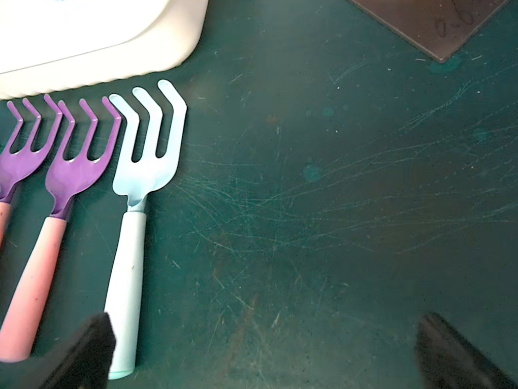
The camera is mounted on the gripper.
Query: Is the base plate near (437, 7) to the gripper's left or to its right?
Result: Right
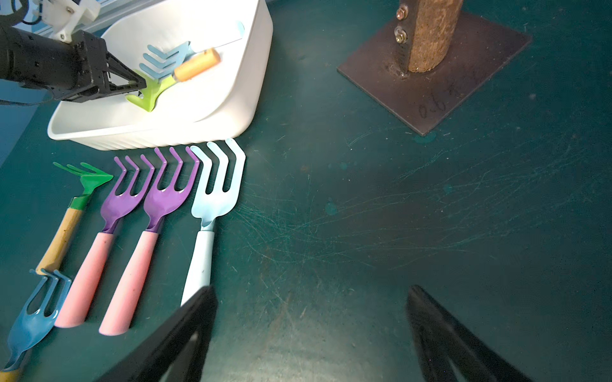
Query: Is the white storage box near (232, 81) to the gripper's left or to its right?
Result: Left
